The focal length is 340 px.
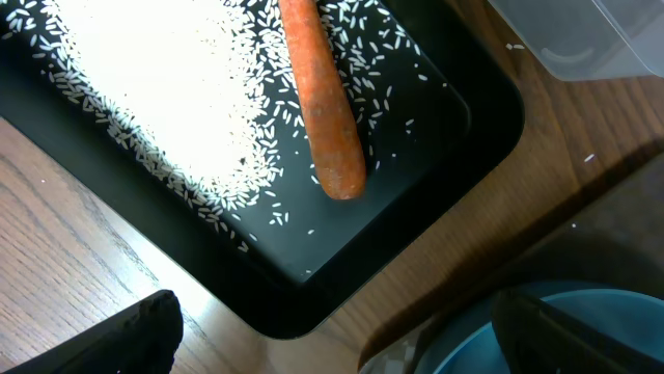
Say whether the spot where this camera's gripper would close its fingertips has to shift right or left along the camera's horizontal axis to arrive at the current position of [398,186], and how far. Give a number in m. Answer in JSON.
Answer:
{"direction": "right", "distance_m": 0.041}

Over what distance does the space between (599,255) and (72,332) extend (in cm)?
36.3

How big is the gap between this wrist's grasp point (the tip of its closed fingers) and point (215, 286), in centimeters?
11.0

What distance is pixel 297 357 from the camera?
0.238m

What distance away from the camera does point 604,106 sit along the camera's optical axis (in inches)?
8.31

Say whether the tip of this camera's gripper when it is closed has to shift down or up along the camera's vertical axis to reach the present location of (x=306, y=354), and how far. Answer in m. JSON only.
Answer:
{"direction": "down", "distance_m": 0.084}

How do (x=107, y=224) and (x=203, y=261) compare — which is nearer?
(x=203, y=261)

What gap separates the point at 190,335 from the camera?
0.230m

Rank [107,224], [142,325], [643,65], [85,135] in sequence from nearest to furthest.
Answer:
[142,325] < [643,65] < [85,135] < [107,224]

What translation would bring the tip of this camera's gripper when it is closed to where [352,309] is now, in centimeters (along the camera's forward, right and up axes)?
(13.6, 1.3, -5.0)

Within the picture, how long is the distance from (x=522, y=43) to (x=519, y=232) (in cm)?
12.0

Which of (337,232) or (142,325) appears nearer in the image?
(142,325)

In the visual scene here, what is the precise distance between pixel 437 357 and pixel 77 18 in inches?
10.94

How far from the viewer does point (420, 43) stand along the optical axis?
0.193 m

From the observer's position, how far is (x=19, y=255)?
0.212m

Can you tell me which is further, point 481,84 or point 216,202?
point 216,202

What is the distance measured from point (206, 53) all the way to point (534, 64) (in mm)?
195

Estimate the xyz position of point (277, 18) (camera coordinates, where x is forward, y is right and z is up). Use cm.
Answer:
(18.8, -3.2, 9.5)

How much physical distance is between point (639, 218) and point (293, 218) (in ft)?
0.763

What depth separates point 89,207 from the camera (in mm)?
208

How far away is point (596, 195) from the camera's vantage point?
22.3cm

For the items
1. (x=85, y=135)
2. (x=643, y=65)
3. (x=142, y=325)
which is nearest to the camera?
(x=142, y=325)

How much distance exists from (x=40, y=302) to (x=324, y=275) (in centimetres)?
18.8

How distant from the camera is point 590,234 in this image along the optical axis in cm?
22.5

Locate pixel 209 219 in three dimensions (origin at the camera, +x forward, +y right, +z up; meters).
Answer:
(0.209, -0.078, -0.020)

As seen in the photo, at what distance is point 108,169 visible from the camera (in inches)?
7.23

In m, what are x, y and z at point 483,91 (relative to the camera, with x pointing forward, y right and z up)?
(0.183, 0.082, 0.052)
